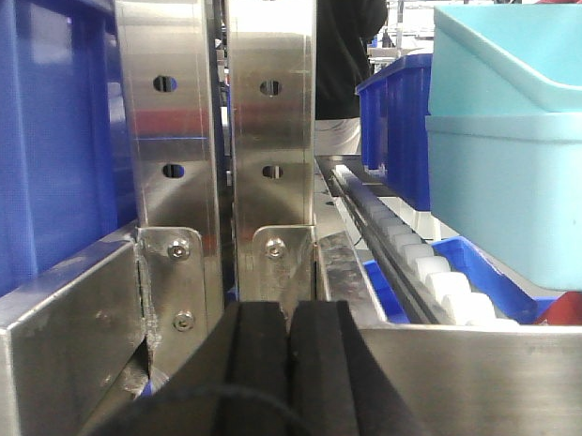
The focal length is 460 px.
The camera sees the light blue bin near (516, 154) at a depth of 28.4 cm.
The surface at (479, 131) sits 33.3 cm from the camera.
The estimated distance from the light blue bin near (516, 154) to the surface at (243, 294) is 18.8 cm.
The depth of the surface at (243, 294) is 29.3 cm.
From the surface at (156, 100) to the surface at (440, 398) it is 20.2 cm.
